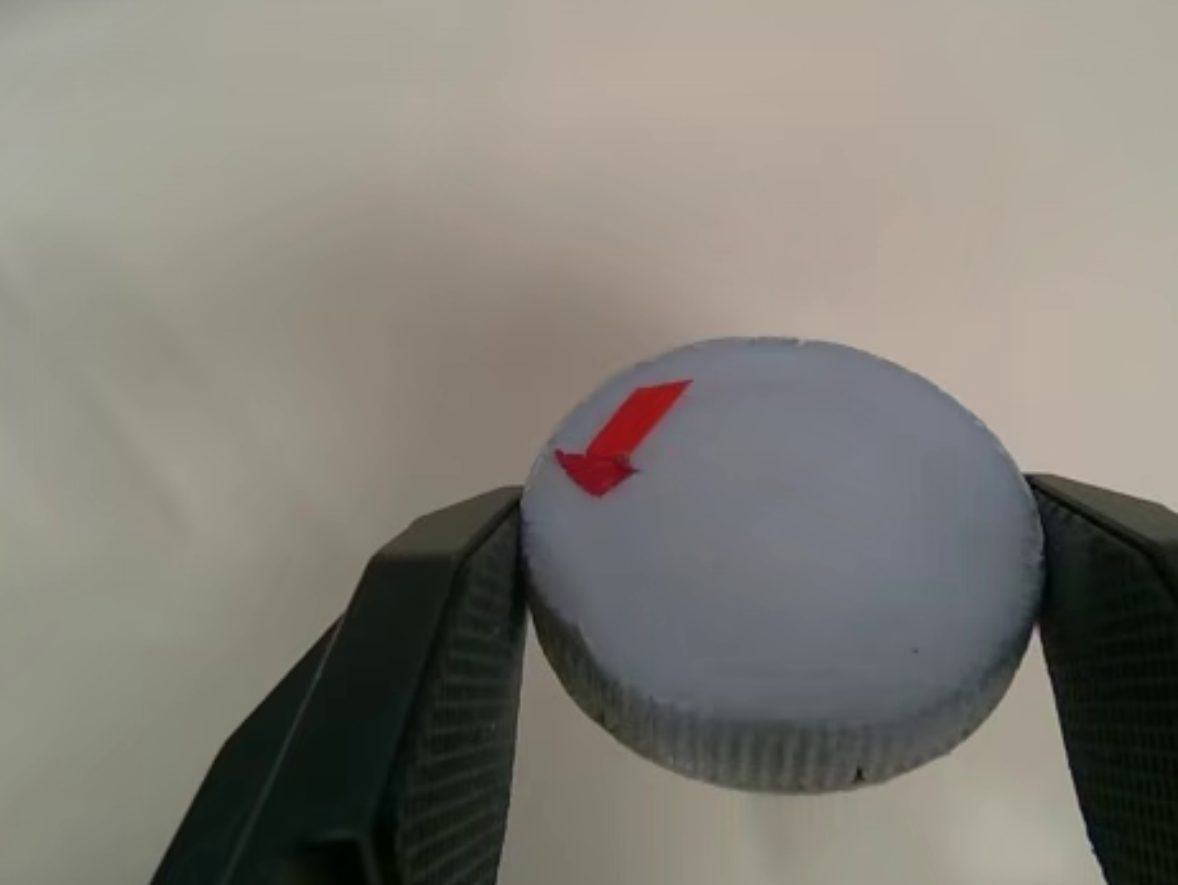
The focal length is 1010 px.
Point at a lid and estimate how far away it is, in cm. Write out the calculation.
Location: (786, 554)
Endpoints: (526, 564), (1041, 564)
Apparent span = 1041 - 526 = 515 px
True span: about 4.6 cm
Depth = focal length * true span / apparent span = 1010 * 4.6 / 515 = 9.0 cm
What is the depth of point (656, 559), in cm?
8.6
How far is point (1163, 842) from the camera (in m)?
0.07
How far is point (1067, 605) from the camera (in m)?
0.09
